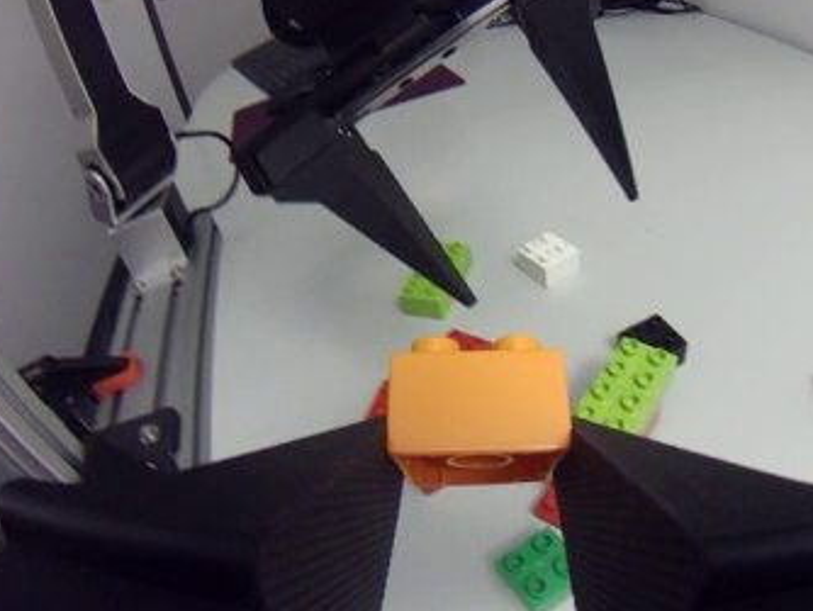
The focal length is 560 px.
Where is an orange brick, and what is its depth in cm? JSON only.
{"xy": [478, 400], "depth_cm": 9.9}
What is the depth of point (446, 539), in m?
0.262
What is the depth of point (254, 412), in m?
0.344
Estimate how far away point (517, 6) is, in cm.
16.9
